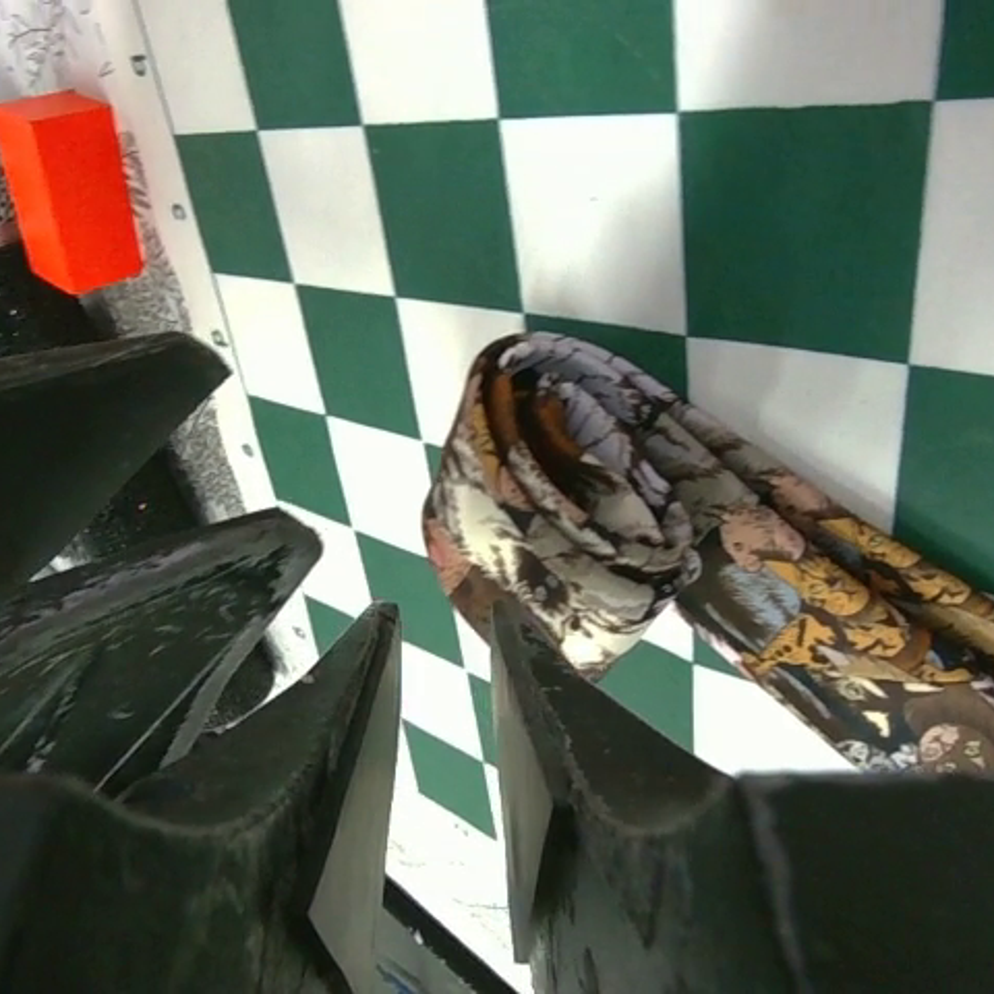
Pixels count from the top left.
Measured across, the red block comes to 3.2 centimeters.
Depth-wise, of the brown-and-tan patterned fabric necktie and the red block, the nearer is the brown-and-tan patterned fabric necktie.
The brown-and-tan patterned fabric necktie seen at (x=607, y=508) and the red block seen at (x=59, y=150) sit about 19.0 centimeters from each other.
